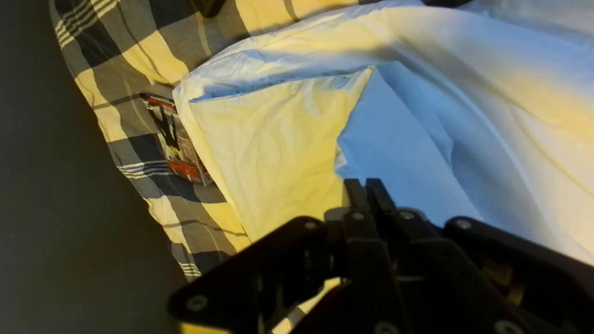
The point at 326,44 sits 306 mm from the camera.
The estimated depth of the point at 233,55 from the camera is 388 mm.
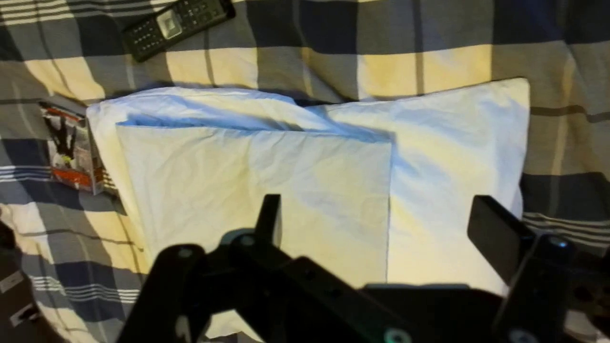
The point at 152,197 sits 567 mm from the camera.
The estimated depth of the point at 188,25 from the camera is 487 mm.
